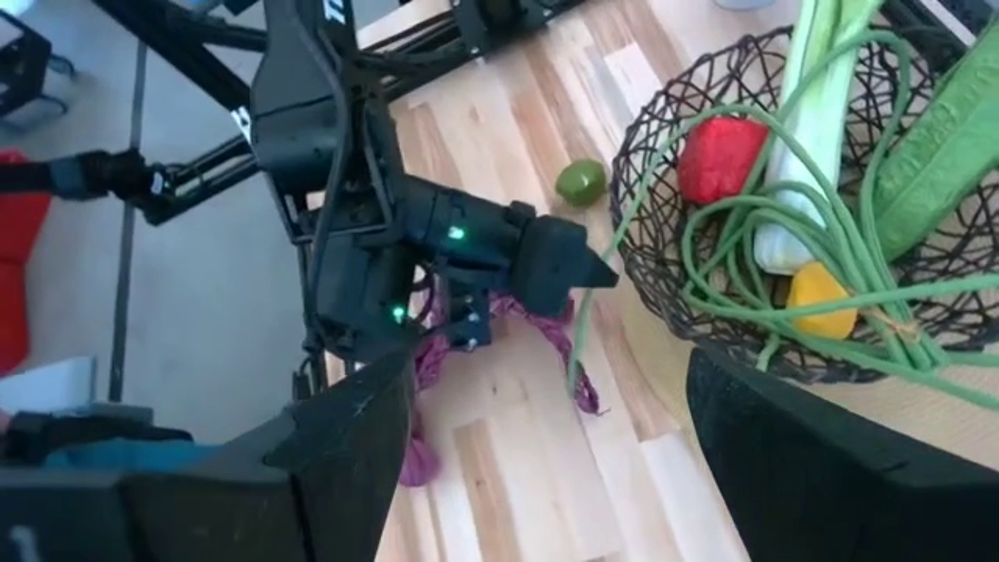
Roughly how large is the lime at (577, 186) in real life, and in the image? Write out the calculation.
Real size ≈ 5.5 cm
Endpoints: (565, 199), (601, 164)
Size in pixels = √((601 − 565)² + (199 − 164)²) = 50 px
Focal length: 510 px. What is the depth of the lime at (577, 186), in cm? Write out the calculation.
Depth = focal length × real size ÷ size in pixels = 510 × 5.5 ÷ 50 = 56.1 cm
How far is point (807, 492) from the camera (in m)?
0.071
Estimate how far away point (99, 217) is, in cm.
267.5
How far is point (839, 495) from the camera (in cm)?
6.5
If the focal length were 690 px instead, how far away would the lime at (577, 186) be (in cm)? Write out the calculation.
Depth = focal length × real size ÷ size in pixels = 690 × 5.5 ÷ 50 = 75.9 cm
